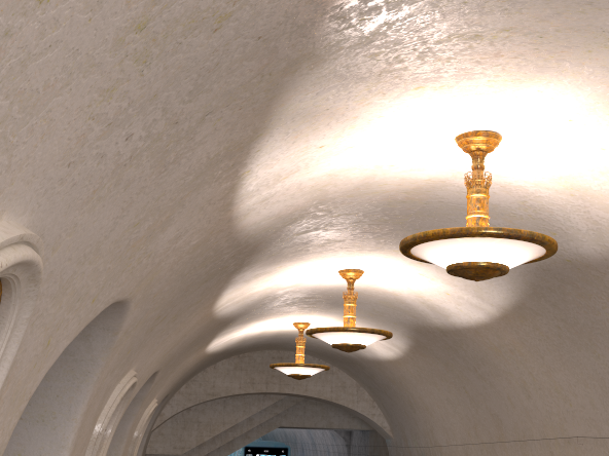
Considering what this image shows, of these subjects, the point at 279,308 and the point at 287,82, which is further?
the point at 279,308

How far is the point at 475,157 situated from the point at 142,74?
339cm

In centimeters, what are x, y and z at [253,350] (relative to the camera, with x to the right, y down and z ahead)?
(-109, 264, 1956)

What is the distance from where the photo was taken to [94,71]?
2.62 m

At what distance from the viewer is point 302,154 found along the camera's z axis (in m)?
5.56

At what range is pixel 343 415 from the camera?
2218 centimetres

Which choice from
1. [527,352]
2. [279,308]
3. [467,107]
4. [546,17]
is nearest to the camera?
[546,17]

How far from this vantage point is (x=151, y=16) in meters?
2.64

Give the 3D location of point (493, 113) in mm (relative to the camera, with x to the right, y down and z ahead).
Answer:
(1148, -696, 5547)

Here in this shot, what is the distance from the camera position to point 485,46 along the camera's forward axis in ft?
15.0

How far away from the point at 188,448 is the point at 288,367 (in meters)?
6.30

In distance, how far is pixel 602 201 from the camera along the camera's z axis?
260 inches

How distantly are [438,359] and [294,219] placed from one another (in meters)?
6.88

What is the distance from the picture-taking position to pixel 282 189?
20.4 feet

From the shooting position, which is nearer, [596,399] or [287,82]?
[287,82]

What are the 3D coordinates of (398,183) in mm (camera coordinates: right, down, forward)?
(724, -342, 7013)

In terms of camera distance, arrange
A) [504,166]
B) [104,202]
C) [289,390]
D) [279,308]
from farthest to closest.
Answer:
[289,390] > [279,308] > [504,166] > [104,202]

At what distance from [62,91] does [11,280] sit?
0.76 meters

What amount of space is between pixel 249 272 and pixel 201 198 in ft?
13.5

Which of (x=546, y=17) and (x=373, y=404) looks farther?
(x=373, y=404)

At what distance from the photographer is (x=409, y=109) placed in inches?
210

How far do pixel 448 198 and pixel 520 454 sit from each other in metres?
6.16

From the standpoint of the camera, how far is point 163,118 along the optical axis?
3.47 meters
